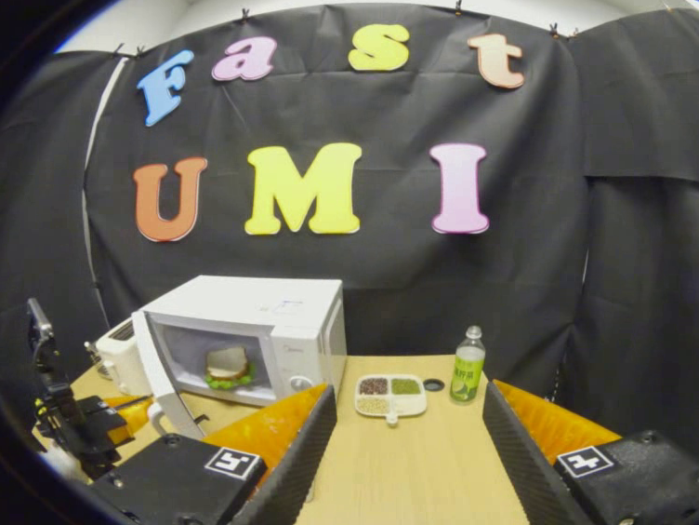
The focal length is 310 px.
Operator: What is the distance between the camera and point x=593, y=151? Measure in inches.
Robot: Somewhere near 24.5 in.
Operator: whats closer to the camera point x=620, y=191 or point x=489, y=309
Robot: The nearer one is point x=620, y=191.
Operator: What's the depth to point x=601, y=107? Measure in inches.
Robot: Looks like 20.9 in.
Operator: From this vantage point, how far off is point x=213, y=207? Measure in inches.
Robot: About 35.2 in.
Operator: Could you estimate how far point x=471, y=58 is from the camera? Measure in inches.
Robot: Roughly 27.2 in.
